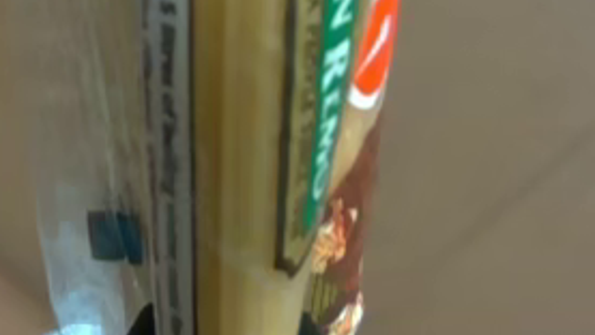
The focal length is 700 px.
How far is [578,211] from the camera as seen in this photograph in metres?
0.371

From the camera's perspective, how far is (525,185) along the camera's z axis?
37.4 cm

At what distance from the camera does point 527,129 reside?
0.362m

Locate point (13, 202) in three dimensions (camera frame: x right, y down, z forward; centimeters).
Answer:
(-21.0, 2.6, 50.6)

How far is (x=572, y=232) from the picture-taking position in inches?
14.83

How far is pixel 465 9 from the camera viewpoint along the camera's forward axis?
1.140 feet

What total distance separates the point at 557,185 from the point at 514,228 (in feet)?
0.111

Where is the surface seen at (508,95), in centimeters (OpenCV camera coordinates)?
(10.5, -3.7, 35.8)

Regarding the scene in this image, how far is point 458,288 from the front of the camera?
41.2 cm

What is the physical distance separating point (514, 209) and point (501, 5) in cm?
10.9

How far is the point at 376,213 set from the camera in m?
0.410

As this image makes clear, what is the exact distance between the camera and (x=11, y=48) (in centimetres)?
45.4

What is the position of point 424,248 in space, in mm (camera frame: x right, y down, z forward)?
(70, 44, 409)

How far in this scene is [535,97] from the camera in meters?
0.354
